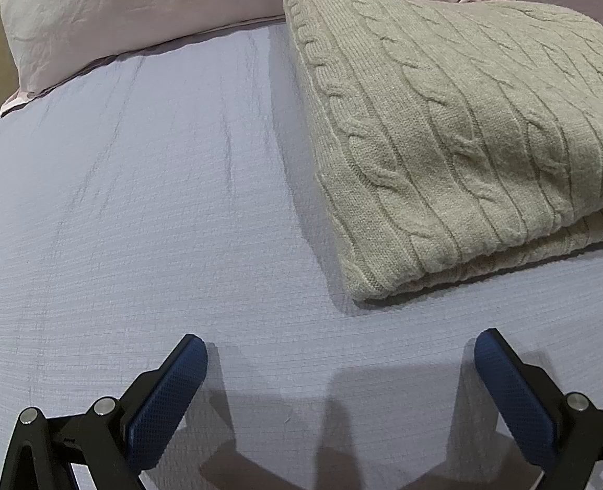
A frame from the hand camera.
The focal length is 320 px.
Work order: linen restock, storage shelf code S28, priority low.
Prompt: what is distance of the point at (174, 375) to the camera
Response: 0.091 meters.

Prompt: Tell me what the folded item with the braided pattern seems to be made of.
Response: It seems to be made of soft knitted yarn.

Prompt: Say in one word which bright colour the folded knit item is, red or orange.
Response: Beige

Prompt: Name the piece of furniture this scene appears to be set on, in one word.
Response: Bed

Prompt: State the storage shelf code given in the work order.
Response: Shelf code S28

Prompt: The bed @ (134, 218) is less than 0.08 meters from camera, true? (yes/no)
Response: No.

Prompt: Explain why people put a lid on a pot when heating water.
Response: A lid traps heat and steam, so the water boils faster.

